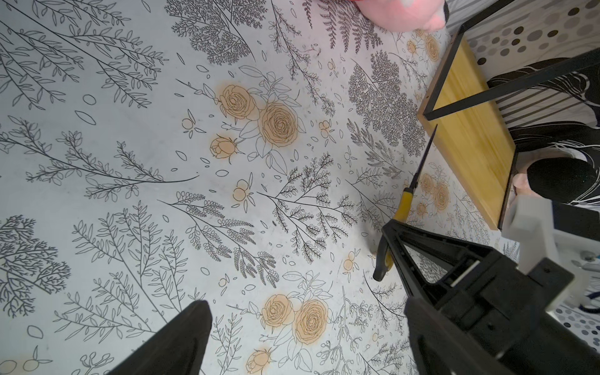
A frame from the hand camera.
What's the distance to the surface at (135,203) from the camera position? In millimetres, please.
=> About 142 mm
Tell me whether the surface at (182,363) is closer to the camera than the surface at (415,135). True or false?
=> True
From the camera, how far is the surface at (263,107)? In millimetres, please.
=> About 189 mm
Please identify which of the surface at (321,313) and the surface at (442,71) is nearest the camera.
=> The surface at (321,313)
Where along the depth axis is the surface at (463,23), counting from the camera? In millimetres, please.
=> About 351 mm
